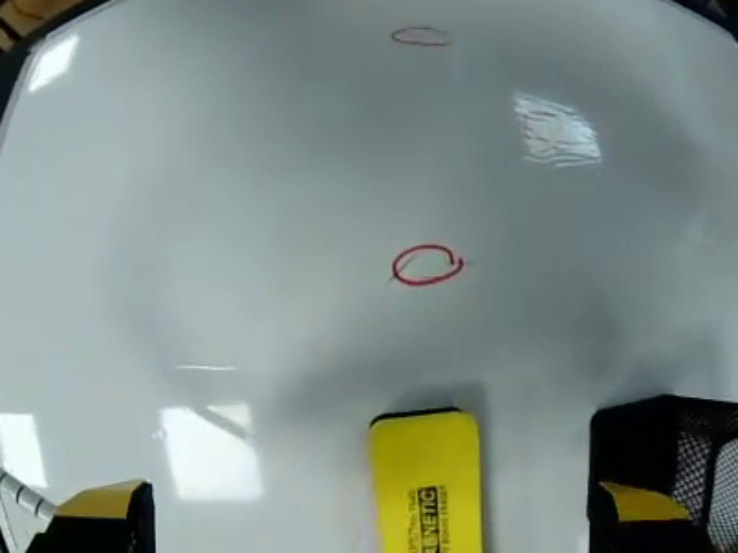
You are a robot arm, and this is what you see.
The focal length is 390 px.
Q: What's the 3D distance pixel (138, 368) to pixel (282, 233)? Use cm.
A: 11.2cm
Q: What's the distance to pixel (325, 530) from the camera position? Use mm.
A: 169mm
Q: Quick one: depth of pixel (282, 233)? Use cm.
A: 19.9cm
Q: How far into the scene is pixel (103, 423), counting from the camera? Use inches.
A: 7.0in
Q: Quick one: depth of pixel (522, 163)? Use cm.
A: 20.9cm
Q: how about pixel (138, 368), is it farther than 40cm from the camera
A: No
